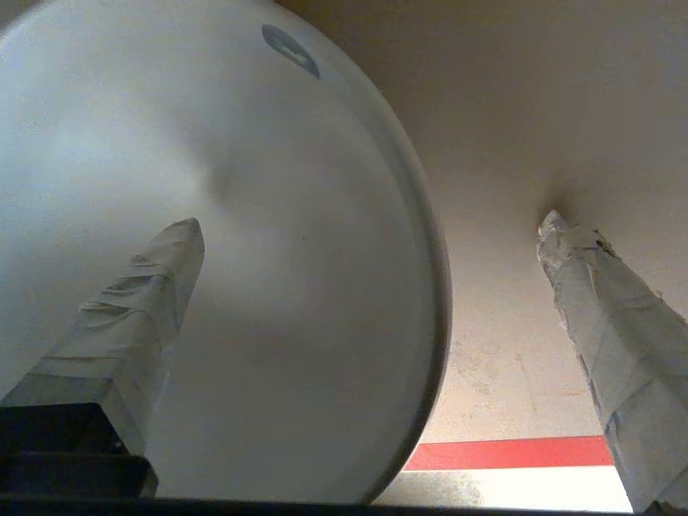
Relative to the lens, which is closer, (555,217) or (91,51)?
(91,51)

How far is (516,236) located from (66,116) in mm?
121

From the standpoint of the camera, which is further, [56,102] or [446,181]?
[446,181]

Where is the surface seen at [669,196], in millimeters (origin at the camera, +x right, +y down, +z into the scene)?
(84, -16, 119)

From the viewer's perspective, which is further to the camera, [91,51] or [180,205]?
[180,205]

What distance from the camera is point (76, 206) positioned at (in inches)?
4.79

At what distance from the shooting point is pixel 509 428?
13.8 centimetres

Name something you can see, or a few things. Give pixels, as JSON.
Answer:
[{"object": "dish", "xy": [277, 287]}]

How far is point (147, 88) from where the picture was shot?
0.109 m

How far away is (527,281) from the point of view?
0.434 feet

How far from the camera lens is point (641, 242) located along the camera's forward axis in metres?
0.123

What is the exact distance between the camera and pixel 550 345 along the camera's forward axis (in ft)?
0.434

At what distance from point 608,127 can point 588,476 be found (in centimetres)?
9.9

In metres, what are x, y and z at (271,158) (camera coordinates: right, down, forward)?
(-0.019, -0.026, 0.121)

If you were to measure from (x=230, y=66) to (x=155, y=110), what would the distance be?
2.4 centimetres

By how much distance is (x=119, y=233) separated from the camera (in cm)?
12.9

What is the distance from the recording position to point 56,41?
96 mm

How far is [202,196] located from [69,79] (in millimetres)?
42
